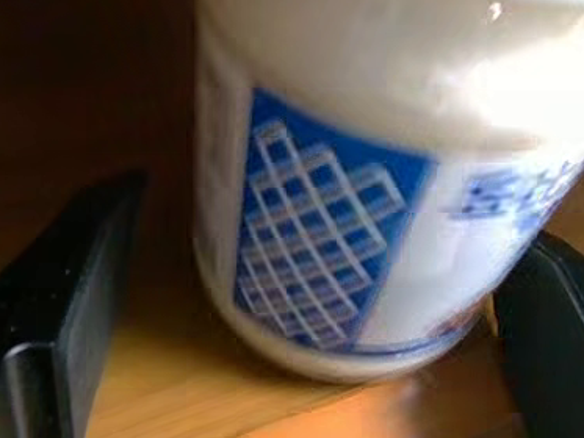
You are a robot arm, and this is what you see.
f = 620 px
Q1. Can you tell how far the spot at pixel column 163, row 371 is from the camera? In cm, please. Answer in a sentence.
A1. From the viewpoint of this photo, the spot at pixel column 163, row 371 is 10.5 centimeters away.

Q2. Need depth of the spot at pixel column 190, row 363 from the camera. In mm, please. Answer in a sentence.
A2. In camera coordinates, the spot at pixel column 190, row 363 has a depth of 106 millimeters.

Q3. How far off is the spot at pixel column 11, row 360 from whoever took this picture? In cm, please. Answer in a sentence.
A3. The spot at pixel column 11, row 360 sits 7.0 centimeters from the camera.

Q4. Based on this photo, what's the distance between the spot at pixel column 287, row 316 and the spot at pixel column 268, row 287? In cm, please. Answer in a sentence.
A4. Taking depth into account, the spot at pixel column 287, row 316 and the spot at pixel column 268, row 287 are 0.6 centimeters apart.

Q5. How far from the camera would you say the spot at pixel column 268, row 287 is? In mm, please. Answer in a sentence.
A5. Seen from the camera, the spot at pixel column 268, row 287 lies at a depth of 87 millimeters.

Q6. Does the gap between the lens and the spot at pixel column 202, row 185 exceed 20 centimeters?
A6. no

